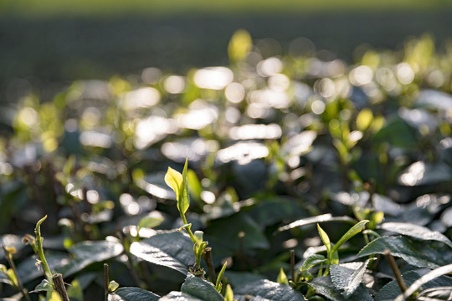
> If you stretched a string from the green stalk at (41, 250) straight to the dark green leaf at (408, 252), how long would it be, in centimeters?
Roughly 24.8 cm.
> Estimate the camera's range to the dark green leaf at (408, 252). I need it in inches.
The camera is 21.2 in from the dark green leaf at (408, 252).
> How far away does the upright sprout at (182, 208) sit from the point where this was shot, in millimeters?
It's 535 mm away.
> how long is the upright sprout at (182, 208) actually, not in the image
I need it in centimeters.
7.5 cm or so.
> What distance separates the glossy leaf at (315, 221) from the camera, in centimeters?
It's about 56.4 cm away.
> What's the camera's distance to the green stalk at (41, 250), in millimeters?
530 mm from the camera.
